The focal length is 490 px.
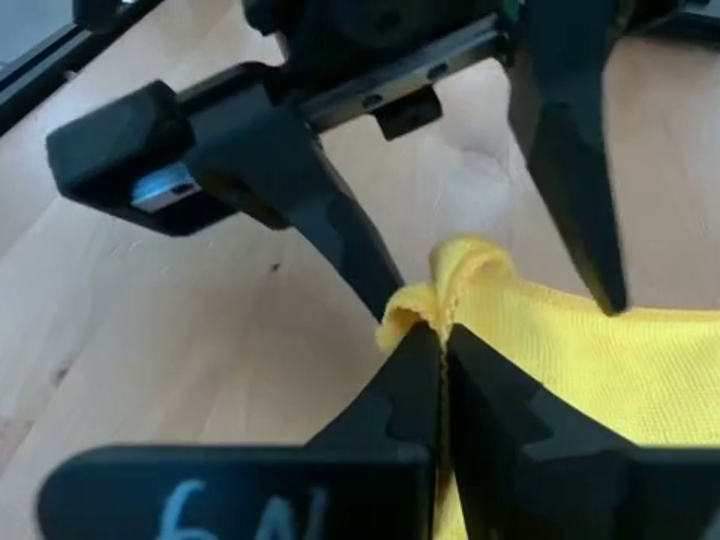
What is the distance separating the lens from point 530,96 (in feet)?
0.39

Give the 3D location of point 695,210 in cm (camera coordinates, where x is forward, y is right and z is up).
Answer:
(21.6, 15.7, 2.8)

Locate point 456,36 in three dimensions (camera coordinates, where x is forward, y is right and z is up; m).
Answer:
(0.134, 0.027, 0.065)

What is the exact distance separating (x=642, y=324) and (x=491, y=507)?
12.8cm

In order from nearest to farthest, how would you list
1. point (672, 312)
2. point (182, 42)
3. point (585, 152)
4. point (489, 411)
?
point (489, 411) < point (585, 152) < point (672, 312) < point (182, 42)

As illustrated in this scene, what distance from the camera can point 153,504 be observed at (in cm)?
3.9

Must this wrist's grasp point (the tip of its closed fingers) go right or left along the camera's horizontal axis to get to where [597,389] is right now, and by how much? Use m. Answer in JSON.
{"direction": "right", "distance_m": 0.056}

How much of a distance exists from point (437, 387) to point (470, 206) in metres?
0.14

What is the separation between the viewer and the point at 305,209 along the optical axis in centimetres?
12.3

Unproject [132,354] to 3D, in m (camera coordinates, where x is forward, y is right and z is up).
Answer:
(0.159, -0.071, -0.027)

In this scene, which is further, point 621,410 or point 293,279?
point 293,279

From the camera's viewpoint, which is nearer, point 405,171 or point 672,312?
point 672,312

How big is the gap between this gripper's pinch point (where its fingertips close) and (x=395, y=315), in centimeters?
1.7

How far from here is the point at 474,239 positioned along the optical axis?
0.645 ft

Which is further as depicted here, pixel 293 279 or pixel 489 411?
pixel 293 279

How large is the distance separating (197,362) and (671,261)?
188 millimetres

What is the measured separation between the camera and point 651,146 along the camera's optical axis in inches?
9.73

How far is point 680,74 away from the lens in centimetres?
30.1

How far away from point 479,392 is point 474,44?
4.05 inches

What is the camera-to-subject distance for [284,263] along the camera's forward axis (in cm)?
18.5

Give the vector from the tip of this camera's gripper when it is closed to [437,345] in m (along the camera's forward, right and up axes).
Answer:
(-0.014, -0.004, 0.004)

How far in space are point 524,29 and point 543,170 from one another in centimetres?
3.5

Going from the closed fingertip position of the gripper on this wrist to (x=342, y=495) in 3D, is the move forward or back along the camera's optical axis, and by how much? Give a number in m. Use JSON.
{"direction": "back", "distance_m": 0.071}

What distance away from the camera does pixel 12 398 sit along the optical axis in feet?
0.49

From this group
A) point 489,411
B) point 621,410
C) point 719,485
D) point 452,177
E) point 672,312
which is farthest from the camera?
point 452,177

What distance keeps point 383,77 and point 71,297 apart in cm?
12.7

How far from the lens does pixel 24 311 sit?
6.63 inches
